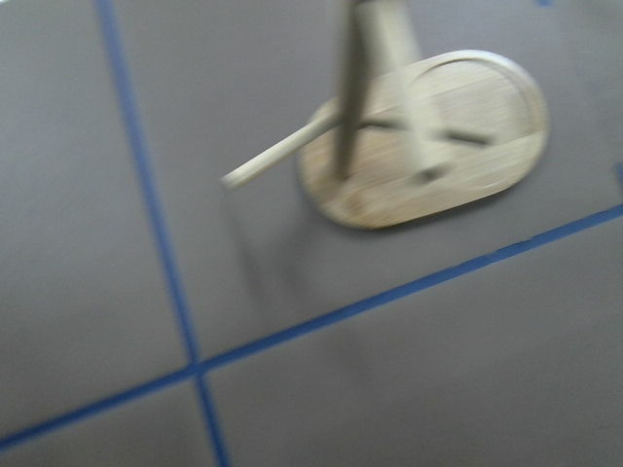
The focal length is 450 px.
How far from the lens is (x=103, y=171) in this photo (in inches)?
16.24

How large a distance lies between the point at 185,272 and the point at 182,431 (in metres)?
0.131

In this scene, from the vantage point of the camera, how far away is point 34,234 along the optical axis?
404mm

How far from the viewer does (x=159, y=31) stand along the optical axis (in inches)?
17.10

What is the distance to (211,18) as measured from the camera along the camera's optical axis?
43.5 centimetres

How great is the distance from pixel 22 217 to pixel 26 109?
0.104m

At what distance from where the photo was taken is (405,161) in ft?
1.312

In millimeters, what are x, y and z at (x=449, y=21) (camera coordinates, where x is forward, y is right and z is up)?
(427, 130, 203)

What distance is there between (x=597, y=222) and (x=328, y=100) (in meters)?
0.259

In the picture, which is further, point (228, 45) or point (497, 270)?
point (228, 45)

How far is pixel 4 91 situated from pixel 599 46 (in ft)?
1.843

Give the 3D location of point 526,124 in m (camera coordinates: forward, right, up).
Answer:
(0.404, 0.191, 0.100)

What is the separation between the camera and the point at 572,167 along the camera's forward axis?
40.1 centimetres

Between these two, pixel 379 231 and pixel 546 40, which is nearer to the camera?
pixel 379 231

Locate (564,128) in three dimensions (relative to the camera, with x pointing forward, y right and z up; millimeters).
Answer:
(407, 227, 97)

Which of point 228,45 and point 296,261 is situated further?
point 228,45

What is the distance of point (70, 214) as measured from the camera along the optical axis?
1.334 ft

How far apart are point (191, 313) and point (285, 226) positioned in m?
0.111

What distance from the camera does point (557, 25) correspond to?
1.388 feet

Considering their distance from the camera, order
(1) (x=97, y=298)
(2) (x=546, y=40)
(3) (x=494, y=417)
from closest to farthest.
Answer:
(3) (x=494, y=417)
(1) (x=97, y=298)
(2) (x=546, y=40)

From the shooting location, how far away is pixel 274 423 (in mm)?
371

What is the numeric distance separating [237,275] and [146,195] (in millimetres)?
111

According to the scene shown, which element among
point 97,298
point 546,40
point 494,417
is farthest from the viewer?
point 546,40
